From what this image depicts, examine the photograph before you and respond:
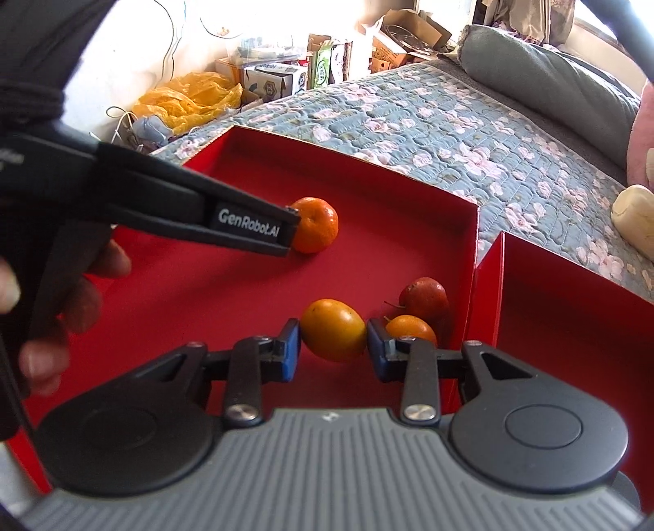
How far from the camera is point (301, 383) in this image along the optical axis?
0.531 ft

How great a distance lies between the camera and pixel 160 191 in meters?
0.069

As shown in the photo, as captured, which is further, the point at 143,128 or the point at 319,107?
the point at 143,128

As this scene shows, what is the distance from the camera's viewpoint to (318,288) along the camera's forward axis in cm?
20.2

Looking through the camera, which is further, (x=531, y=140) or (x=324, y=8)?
(x=324, y=8)

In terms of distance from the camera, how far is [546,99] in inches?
18.07

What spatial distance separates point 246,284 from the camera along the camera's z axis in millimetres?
199

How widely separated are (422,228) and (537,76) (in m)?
0.539

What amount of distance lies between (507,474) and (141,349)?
20.0 cm

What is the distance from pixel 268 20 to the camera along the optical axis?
102.9 centimetres

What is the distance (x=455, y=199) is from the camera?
0.231 meters

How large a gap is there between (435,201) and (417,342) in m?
0.171

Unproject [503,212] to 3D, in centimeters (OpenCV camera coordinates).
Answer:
(17.7, -4.0, 27.6)

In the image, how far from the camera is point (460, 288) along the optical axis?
0.658ft

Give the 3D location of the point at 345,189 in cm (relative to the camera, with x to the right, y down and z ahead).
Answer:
(1.2, -5.5, 26.3)

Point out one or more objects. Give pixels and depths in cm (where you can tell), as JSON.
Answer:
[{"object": "red fruit", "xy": [423, 296], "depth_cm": 18.1}, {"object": "mandarin", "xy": [317, 223], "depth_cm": 20.3}, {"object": "oval orange fruit", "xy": [333, 333], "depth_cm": 12.5}, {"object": "small orange fruit", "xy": [409, 329]}]

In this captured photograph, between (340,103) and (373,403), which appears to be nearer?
(373,403)

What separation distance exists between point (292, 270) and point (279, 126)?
209 millimetres
